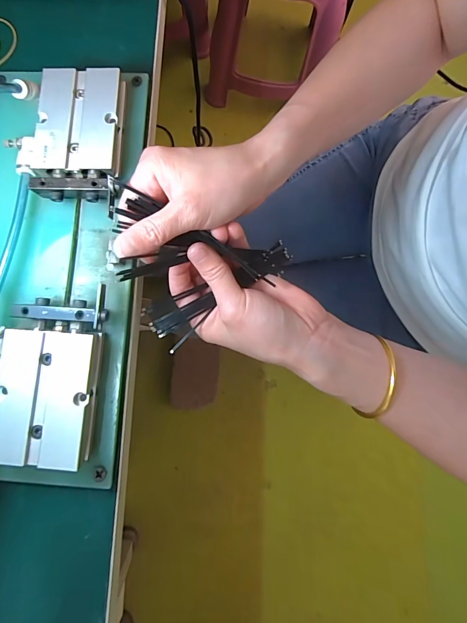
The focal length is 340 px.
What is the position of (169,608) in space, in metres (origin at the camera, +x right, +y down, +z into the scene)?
(-0.173, 0.711, 1.044)

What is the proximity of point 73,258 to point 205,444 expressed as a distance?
2.806 feet

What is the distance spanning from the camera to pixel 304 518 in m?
1.011

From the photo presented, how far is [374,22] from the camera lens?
223 millimetres

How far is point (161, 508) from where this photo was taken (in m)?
0.998

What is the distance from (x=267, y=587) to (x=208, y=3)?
61.38 inches

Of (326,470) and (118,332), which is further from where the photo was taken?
(326,470)

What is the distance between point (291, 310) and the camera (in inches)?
9.50

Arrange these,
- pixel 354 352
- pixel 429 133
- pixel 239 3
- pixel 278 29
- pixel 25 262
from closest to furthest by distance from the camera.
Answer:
1. pixel 25 262
2. pixel 354 352
3. pixel 429 133
4. pixel 239 3
5. pixel 278 29

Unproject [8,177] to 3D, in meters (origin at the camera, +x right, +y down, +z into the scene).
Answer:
(-0.158, -0.095, 0.213)

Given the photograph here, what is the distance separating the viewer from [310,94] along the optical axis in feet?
0.710

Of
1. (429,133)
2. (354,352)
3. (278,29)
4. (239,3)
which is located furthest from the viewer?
(278,29)

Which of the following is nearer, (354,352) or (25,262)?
(25,262)

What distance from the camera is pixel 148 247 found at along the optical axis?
19.6 cm

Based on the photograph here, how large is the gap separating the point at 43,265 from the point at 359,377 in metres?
0.227

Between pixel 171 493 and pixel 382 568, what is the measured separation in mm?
526

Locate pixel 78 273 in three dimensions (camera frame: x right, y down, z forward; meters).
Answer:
(-0.106, -0.029, 0.225)

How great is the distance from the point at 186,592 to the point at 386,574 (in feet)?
1.613

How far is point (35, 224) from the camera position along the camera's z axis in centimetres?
22.1

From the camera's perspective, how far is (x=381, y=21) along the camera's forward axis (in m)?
0.222

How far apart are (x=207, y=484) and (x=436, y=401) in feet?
2.829

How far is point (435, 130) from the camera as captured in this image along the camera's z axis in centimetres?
34.4
